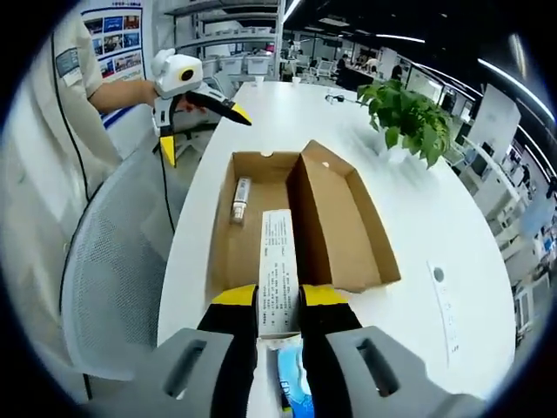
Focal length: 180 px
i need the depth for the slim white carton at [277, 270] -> about 4.8 inches
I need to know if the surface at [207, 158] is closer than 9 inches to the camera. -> no
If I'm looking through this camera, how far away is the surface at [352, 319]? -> about 2.7 inches
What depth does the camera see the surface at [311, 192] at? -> about 12.7 inches
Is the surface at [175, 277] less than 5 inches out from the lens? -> no
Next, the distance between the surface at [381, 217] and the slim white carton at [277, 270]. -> about 14.9 inches
